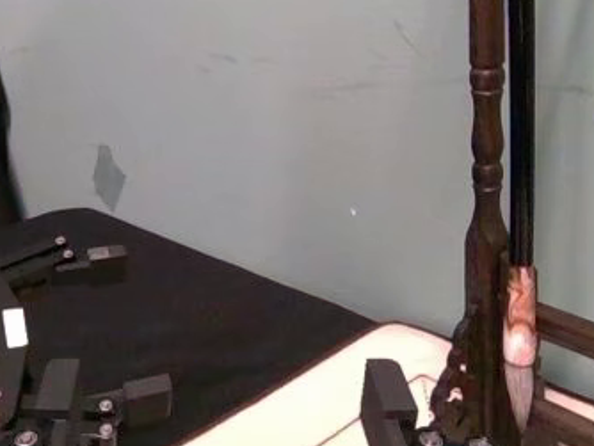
What's the range from the camera to the surface at (465, 119)? Use centimeters. No need to be exact.
That's 41cm.

Which would the camera see as farther away: the tall dark wooden brush rack at (488, 89) or the surface at (141, 242)?
The surface at (141, 242) is further away.

please estimate depth for the surface at (260, 338)
Use centimeters. No need to be exact.
The surface at (260, 338) sits about 48cm away.

Given 89cm, is the surface at (434, 350) nearer the camera than that? Yes or no?
yes

The surface at (205, 109) or the surface at (495, 77), farther from camera?
Probably the surface at (205, 109).

Tell me how far into the scene the surface at (335, 372) sits, measured from the camera. Use centimeters. No need to be exact.
44cm, roughly.

Kindly provide the distance between the surface at (335, 372) and the tall dark wooden brush rack at (488, 89). Use centimeters. No need to be exact.
Close to 23cm.

